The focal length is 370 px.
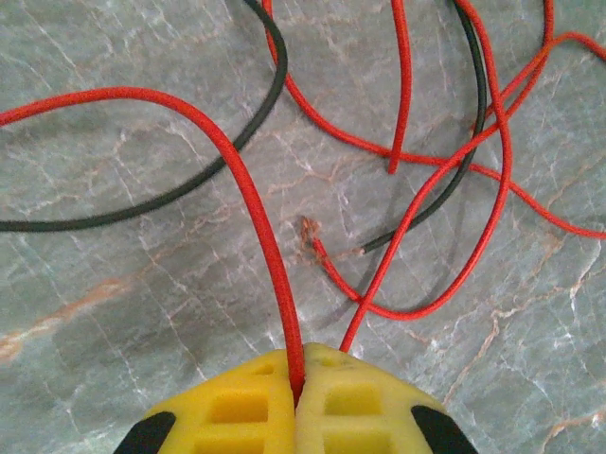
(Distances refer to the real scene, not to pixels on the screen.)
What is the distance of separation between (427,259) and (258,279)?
0.072 m

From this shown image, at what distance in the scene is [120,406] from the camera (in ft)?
0.394

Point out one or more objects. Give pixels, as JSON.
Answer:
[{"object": "single red cable", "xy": [251, 208]}, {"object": "black cable", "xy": [270, 104]}]

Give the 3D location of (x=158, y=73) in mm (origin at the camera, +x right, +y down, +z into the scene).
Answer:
(-47, -52, 124)

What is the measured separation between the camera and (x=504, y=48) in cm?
16.8

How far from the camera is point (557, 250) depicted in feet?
0.579

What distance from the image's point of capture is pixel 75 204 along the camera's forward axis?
117 mm

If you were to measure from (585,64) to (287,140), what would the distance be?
161 millimetres

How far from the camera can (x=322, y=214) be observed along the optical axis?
0.464 feet

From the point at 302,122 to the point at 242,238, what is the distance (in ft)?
0.160

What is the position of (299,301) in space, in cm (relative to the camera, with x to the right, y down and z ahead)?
(0.0, 2.7, 13.9)

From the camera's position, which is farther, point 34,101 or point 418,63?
point 418,63

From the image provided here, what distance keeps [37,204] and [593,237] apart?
0.781ft

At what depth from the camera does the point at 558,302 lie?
17.7cm

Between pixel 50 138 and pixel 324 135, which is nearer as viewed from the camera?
pixel 50 138

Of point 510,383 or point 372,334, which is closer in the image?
point 372,334

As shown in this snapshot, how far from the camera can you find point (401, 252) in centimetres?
15.1

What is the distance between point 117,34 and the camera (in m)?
0.121
